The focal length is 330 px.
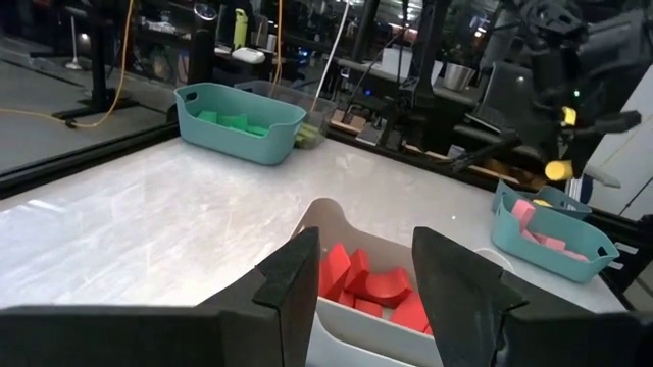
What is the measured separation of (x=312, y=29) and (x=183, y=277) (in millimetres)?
3431

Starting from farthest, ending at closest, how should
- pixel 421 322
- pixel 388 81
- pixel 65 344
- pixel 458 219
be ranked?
pixel 388 81 → pixel 458 219 → pixel 421 322 → pixel 65 344

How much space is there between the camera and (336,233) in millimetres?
347

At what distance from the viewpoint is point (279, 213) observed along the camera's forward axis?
44.5cm

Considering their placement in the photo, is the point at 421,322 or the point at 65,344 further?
the point at 421,322

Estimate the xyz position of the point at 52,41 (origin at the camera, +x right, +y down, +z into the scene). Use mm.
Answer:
(-3039, -1599, 3586)

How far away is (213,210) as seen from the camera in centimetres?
41.5

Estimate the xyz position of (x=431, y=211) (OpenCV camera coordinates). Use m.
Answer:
(0.177, 0.043, 0.575)

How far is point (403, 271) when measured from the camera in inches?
13.59

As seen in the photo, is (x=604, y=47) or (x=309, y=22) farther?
(x=309, y=22)

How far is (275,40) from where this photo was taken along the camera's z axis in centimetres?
267.0

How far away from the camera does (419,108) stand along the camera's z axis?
717mm

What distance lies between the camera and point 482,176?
0.819 meters

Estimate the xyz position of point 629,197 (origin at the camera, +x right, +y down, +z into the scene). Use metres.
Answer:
(2.457, 0.085, 2.680)

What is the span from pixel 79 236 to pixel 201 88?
1.255 ft

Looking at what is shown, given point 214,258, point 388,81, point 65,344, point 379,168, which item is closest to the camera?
point 65,344

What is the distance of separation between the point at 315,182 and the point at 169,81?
3.482 meters

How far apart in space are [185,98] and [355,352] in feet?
1.710

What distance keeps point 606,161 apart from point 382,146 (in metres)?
2.821

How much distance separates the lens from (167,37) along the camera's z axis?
2.413 meters

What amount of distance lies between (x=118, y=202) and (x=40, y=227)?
7.6cm

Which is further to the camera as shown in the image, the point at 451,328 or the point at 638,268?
the point at 638,268

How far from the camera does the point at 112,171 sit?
0.431 metres
